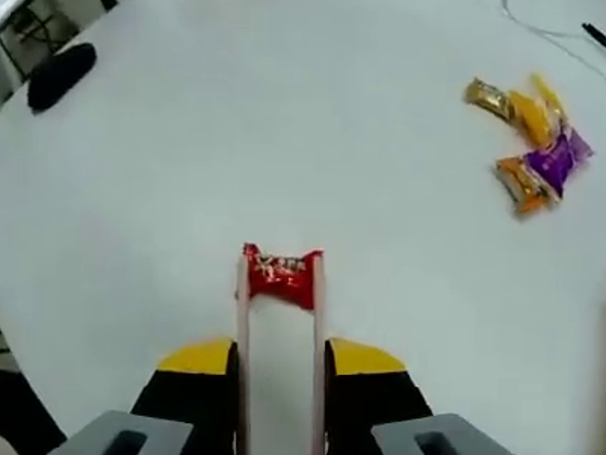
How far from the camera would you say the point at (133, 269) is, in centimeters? The depth is 17.5 centimeters.
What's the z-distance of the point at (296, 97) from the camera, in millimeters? About 221 millimeters from the camera.
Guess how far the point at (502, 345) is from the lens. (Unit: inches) Roughly 5.8 inches from the viewpoint.
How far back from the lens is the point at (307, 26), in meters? About 0.260 meters.
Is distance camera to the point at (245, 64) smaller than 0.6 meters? yes
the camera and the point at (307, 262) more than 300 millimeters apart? no
